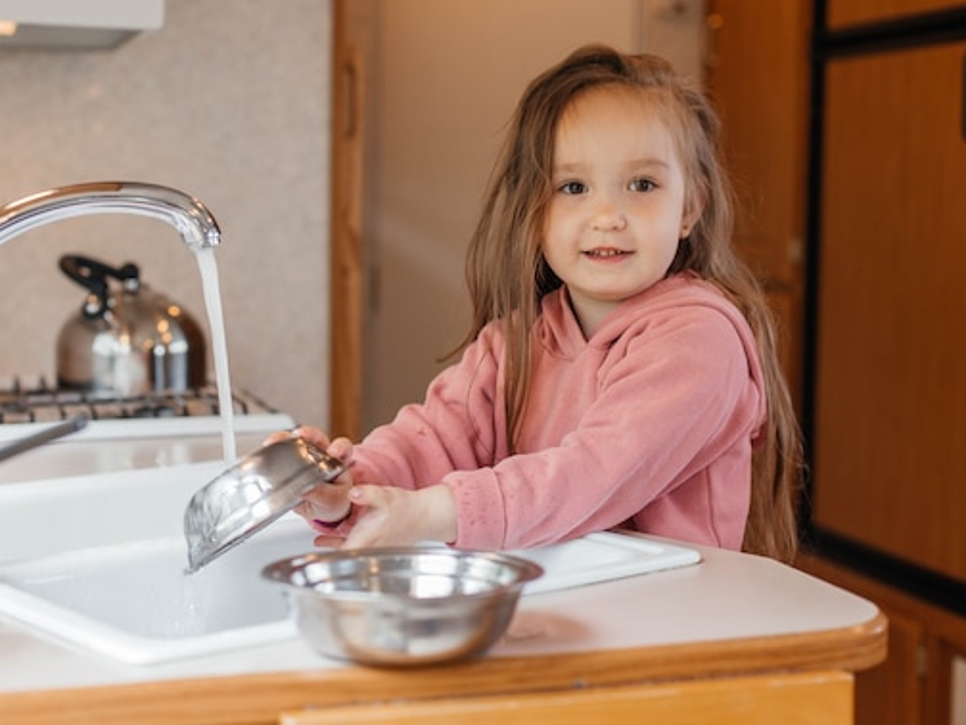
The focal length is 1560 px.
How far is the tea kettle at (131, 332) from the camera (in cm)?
214.6
